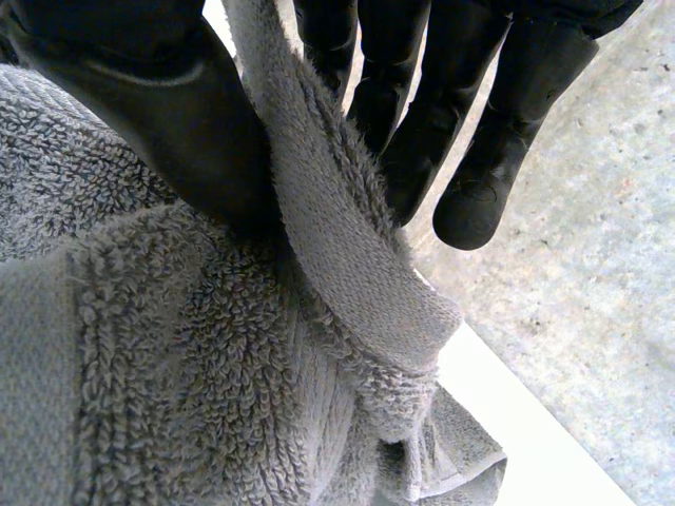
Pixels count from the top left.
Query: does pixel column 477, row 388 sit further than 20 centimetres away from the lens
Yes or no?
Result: Yes
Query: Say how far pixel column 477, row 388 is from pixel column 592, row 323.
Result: Approximately 19.3 centimetres
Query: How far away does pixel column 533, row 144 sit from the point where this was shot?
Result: Approximately 60.3 centimetres
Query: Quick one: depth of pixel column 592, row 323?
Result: Approximately 56.4 centimetres
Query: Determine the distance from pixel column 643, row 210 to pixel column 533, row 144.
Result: Approximately 16.6 centimetres
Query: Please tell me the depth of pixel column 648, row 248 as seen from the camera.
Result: Approximately 53.4 centimetres
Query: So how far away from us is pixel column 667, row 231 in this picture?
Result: Approximately 52.5 centimetres
